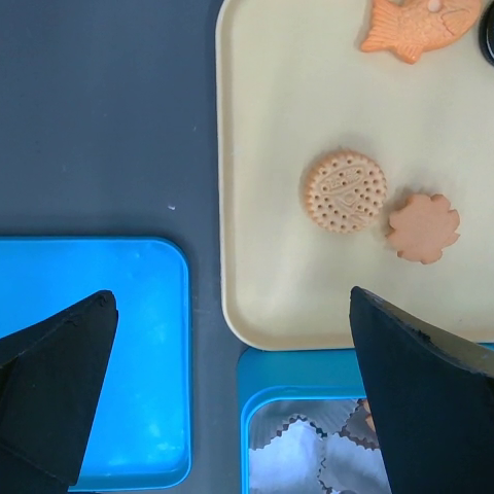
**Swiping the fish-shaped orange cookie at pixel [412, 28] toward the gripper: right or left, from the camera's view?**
Left.

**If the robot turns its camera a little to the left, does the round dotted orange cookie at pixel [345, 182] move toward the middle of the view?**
No.

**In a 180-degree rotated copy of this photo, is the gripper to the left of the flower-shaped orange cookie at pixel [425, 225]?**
No.

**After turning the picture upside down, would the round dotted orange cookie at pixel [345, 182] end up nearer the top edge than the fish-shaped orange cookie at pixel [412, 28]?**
Yes.

